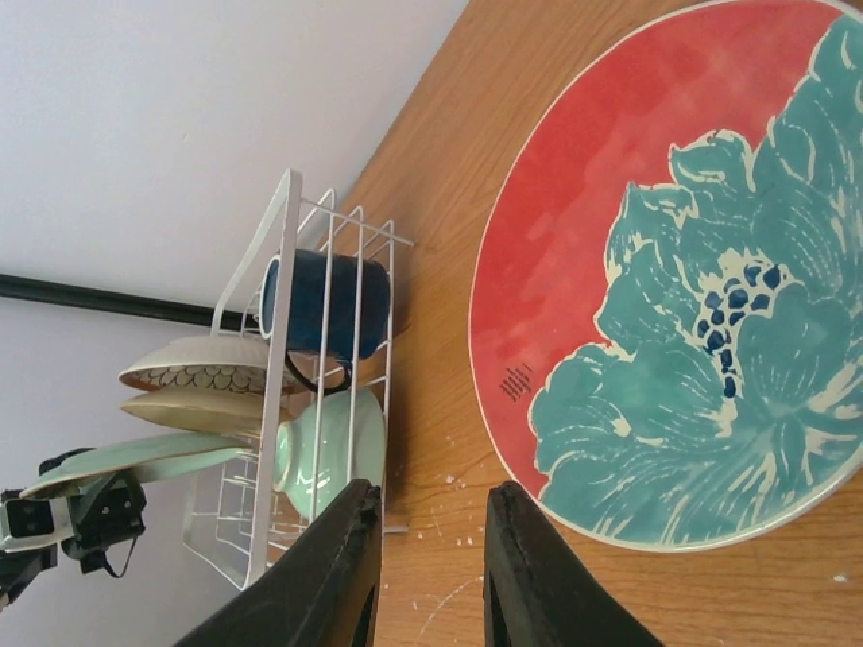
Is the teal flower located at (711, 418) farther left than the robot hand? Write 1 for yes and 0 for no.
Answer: 0
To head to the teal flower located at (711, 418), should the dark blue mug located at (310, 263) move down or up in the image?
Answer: down
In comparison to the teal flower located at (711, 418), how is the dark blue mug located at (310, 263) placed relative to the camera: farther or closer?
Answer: farther
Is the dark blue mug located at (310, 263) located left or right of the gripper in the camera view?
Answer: left
